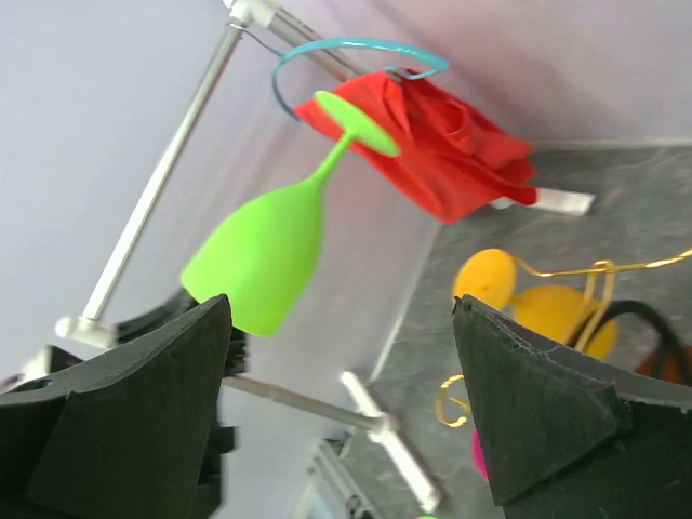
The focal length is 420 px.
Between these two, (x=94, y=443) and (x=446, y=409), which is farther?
(x=446, y=409)

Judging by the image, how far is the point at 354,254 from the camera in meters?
0.909

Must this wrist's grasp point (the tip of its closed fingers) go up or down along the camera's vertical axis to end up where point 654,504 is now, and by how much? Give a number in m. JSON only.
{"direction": "down", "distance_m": 0.017}

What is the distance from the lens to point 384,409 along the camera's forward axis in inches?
32.83

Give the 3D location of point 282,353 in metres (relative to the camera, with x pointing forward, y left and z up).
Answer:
(0.876, 0.131, -0.191)

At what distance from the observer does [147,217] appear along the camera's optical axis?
546 mm

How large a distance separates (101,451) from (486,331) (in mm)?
93

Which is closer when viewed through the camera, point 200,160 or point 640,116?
point 640,116

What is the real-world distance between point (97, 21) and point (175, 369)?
0.736 meters

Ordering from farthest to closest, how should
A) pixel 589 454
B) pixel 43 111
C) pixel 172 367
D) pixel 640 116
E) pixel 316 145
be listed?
1. pixel 316 145
2. pixel 43 111
3. pixel 640 116
4. pixel 172 367
5. pixel 589 454

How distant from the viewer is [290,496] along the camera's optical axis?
95.0cm

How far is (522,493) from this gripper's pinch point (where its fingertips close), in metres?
0.078

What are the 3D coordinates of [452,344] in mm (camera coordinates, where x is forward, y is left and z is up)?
(754, -191, -149)

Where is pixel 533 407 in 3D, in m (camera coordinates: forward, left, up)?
(0.088, -0.039, -0.031)

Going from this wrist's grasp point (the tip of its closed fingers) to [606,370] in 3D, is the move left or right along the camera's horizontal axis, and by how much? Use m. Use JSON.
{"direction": "right", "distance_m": 0.054}

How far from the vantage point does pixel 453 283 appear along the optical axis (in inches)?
31.85

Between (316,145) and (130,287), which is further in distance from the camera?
(316,145)

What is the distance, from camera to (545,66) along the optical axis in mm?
537

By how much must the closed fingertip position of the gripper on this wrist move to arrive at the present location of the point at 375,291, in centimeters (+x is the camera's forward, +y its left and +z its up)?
(80.0, -6.9, -5.2)

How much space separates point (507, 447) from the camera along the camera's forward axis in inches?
4.00

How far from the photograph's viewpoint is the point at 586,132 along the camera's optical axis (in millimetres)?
642

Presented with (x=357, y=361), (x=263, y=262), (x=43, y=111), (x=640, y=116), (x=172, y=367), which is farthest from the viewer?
(x=357, y=361)

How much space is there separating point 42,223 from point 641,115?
2.874 ft

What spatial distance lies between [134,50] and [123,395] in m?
0.741

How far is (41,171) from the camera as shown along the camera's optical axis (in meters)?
0.641

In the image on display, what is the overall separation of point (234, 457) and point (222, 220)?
0.494 meters

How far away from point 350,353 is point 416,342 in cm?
18.0
